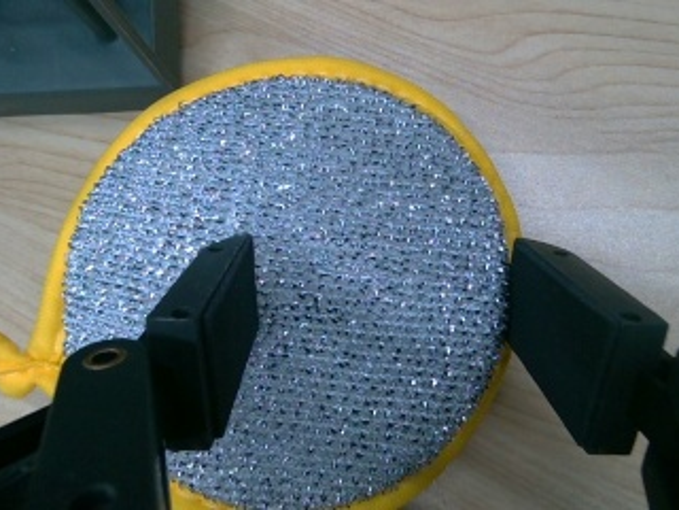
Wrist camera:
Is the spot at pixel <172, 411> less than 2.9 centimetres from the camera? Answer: no
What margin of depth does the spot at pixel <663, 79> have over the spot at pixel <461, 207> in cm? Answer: 2.4 centimetres
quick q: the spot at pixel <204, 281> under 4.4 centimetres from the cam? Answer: no
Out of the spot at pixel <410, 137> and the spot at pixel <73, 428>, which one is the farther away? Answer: the spot at pixel <410, 137>
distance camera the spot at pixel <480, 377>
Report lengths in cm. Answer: 9.7 centimetres
